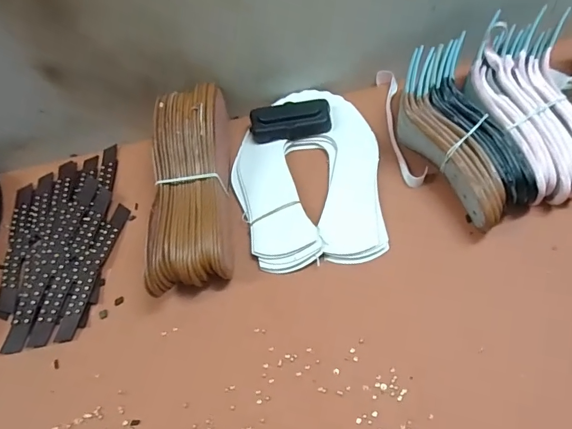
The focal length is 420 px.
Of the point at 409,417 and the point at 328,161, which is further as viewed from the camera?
the point at 328,161

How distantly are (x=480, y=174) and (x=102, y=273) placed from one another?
0.447 meters

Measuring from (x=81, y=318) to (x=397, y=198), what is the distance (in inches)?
15.45

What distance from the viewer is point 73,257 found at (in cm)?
50.8

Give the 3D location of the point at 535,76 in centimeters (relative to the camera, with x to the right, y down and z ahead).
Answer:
(30.0, -16.6, 47.8)

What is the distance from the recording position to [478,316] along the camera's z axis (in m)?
0.443

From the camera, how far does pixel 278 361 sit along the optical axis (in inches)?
17.17

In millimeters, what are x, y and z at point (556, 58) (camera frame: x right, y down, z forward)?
(400, -231, 586)

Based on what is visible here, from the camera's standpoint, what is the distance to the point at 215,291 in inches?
18.98

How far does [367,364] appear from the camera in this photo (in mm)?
422

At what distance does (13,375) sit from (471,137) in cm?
56.1

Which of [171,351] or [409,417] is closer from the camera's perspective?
[409,417]

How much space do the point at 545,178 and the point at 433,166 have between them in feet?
0.410

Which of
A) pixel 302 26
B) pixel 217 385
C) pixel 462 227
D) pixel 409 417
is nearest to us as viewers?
pixel 409 417

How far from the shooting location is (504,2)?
58.4 centimetres

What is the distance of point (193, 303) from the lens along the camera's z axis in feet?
1.576

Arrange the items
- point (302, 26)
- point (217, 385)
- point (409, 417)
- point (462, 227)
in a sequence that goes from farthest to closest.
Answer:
1. point (302, 26)
2. point (462, 227)
3. point (217, 385)
4. point (409, 417)

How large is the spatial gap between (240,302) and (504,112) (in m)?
0.378

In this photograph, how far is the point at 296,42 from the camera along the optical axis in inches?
21.26

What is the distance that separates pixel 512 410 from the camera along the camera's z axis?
15.72 inches

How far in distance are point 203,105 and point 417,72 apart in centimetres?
26.1

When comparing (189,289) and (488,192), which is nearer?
(488,192)

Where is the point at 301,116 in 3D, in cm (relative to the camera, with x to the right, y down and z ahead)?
(2.1, -12.8, 54.1)
